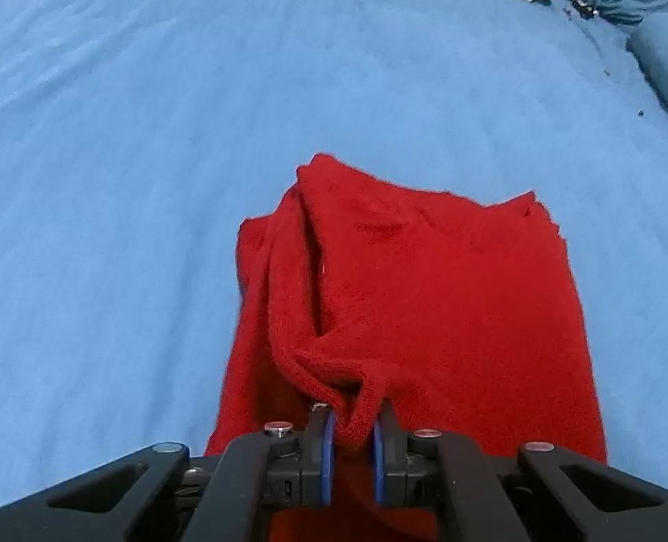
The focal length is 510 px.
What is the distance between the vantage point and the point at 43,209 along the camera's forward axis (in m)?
0.265

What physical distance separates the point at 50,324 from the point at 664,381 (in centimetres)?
43.6

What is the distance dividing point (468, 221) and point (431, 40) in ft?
1.258

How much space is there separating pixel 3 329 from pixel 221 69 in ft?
0.924

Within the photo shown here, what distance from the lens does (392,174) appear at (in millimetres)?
384

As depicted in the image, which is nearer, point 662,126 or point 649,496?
point 649,496

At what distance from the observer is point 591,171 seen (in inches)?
20.10

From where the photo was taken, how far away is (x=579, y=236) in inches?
16.59

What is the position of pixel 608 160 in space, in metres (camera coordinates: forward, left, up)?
(0.546, -0.336, 0.140)

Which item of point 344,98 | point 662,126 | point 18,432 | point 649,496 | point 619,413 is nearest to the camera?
point 649,496

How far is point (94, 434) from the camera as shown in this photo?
204 millimetres

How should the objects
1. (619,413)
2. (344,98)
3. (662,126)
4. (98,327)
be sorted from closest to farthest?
1. (98,327)
2. (619,413)
3. (344,98)
4. (662,126)

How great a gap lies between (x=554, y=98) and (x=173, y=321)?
57.5 centimetres

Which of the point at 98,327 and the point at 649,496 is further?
the point at 98,327

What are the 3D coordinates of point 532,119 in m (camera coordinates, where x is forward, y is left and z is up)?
(0.537, -0.229, 0.178)

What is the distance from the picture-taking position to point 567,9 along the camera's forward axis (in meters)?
1.005

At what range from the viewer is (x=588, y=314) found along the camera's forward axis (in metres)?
0.358

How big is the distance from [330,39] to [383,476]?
493mm

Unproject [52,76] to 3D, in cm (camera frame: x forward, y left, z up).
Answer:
(33.2, 22.1, 15.4)

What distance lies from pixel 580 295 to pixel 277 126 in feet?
0.894

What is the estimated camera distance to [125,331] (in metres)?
0.240

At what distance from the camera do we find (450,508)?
0.241ft

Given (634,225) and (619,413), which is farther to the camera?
(634,225)
